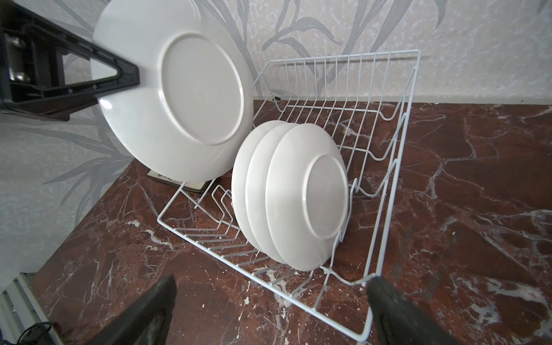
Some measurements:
Which is more near to the fingers, the round white plate at 250,144 or the plain-backed round plate at 307,186?
the plain-backed round plate
